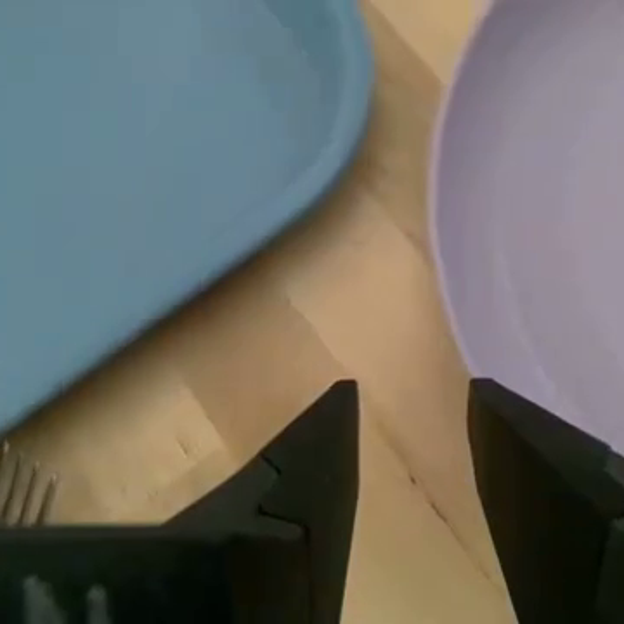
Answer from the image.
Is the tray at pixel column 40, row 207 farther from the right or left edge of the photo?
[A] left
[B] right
B
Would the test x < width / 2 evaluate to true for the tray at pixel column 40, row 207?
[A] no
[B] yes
B
